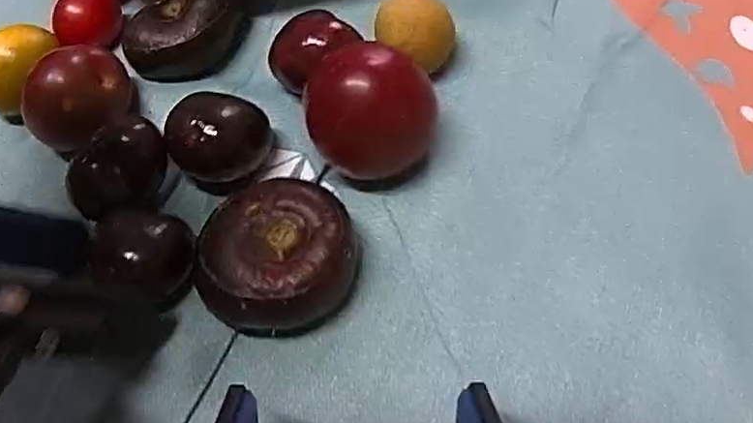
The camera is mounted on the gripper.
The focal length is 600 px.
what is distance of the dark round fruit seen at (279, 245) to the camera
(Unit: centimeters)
14.6 cm
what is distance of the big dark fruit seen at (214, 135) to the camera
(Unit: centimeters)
16.5 cm
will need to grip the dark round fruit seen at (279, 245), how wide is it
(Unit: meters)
0.042 m
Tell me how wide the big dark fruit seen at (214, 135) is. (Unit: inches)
1.3 in
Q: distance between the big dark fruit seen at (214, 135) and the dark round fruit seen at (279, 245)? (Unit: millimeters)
43 mm
